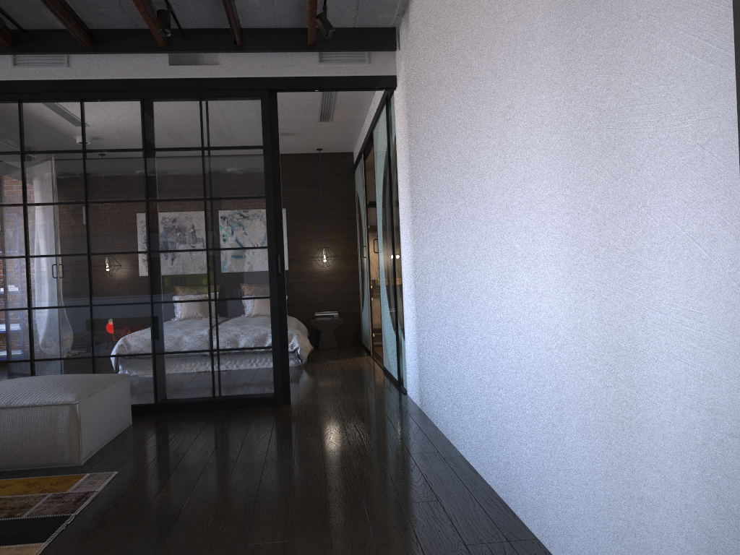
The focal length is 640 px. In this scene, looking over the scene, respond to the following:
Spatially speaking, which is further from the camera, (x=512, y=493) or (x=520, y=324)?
(x=512, y=493)

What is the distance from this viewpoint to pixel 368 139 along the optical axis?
6926 millimetres

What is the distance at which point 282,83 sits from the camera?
4.78 meters

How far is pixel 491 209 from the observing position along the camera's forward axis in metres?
2.58

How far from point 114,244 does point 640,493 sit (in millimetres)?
4116

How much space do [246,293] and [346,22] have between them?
2.07 meters

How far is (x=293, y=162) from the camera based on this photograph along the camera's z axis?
8996 mm

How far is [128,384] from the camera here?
173 inches

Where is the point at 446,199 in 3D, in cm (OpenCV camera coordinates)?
(40, -43, 338)

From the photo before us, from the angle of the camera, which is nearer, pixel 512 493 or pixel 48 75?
pixel 512 493

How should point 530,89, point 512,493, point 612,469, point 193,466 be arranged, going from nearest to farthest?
point 612,469, point 530,89, point 512,493, point 193,466

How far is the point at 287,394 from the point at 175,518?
2.29m

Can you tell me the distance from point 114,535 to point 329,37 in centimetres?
353

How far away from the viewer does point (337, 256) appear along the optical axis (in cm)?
906

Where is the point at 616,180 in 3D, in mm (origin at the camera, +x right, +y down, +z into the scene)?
(594, -244, 1542)

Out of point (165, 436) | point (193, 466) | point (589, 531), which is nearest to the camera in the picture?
point (589, 531)

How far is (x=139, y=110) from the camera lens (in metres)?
4.70

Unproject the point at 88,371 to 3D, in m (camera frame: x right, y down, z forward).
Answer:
(-2.05, 0.65, 4.66)

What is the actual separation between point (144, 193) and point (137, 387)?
56.1 inches

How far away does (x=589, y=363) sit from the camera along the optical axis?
68.5 inches

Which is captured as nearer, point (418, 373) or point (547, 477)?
point (547, 477)

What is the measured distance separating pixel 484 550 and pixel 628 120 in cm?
144

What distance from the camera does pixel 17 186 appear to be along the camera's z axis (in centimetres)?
461
